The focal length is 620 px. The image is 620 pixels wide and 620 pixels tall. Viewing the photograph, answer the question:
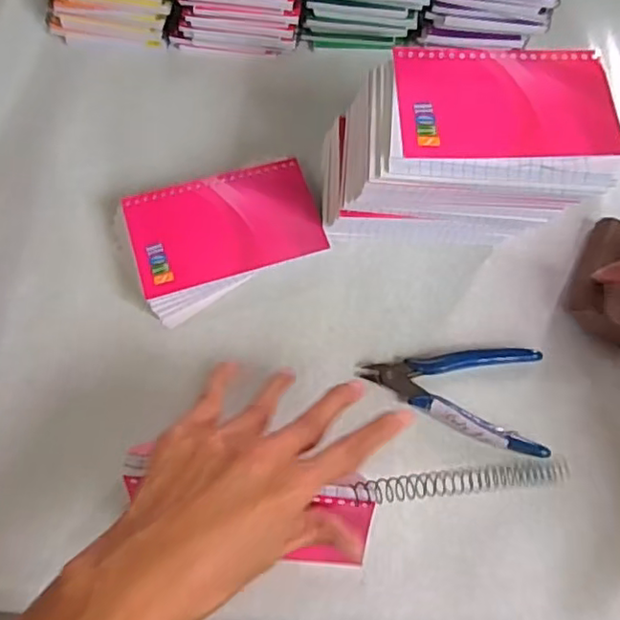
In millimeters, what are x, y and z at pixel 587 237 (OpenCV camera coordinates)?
(207, -54, 463)

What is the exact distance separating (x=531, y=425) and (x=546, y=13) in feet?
1.045

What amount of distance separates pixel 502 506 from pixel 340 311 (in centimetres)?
16.3

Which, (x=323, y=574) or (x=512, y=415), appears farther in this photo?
(x=512, y=415)

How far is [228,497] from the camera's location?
27.2 cm

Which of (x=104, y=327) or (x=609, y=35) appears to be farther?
(x=609, y=35)

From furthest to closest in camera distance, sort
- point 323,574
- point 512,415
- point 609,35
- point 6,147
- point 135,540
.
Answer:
point 609,35
point 6,147
point 512,415
point 323,574
point 135,540

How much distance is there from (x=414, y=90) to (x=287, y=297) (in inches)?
6.29

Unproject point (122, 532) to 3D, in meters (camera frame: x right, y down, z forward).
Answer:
(-0.082, 0.097, 0.270)

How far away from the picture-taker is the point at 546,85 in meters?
0.371

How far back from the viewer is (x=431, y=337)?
1.414 feet

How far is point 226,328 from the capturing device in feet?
1.399

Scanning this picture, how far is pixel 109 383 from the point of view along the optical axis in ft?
1.323

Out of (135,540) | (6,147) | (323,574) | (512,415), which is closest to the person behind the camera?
(135,540)

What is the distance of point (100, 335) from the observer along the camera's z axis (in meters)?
0.416

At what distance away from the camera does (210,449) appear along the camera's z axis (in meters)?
0.292

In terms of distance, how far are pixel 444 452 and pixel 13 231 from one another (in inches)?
13.26

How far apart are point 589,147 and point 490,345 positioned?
145mm

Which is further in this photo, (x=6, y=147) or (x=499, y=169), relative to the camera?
(x=6, y=147)

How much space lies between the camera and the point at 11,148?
1.525 feet

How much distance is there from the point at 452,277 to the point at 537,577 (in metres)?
0.201

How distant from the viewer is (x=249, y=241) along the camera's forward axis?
42.5 centimetres

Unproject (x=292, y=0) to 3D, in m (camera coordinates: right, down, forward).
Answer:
(-0.013, -0.233, 0.462)
